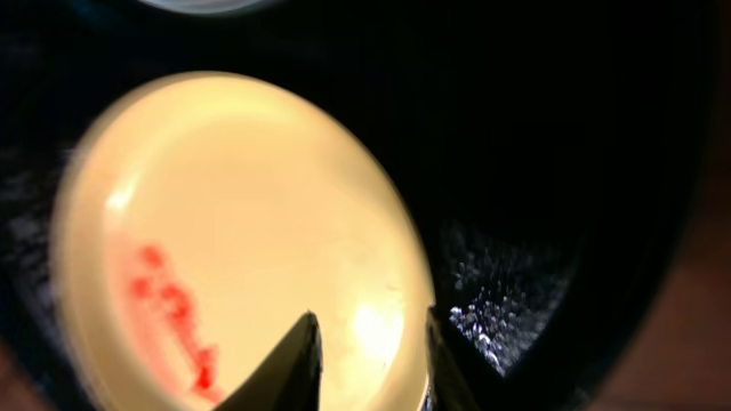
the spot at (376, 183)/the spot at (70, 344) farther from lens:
the spot at (70, 344)
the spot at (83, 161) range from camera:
19.1 cm
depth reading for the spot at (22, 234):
21.5 cm
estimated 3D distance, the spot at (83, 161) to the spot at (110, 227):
3.7 cm
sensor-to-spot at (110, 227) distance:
19.2 cm
